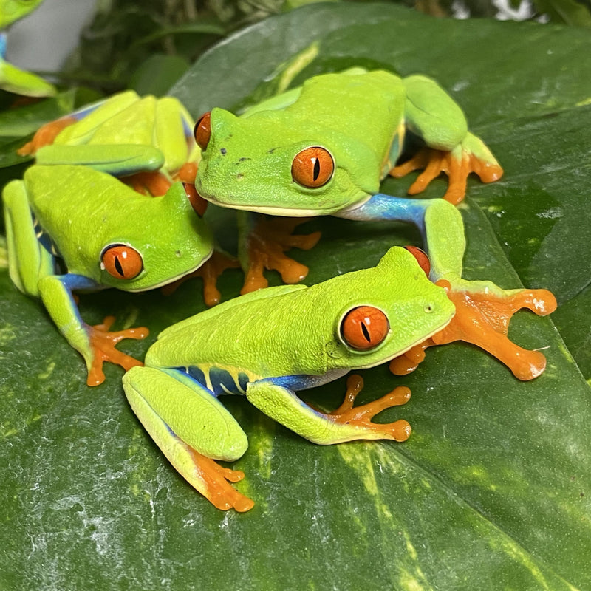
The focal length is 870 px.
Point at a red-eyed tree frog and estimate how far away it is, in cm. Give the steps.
Position in the image: (348, 175)
Edges: (212, 110), (555, 305)
Size in pixels = √((555 - 212)² + (305 - 110)²) = 395 px
Real size ≈ 6.5 cm
Distance = focal length × real size / size in pixels = 870 × 6.5 / 395 = 14.3 cm
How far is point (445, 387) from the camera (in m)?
0.130
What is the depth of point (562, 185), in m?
0.145
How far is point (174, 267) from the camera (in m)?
0.147
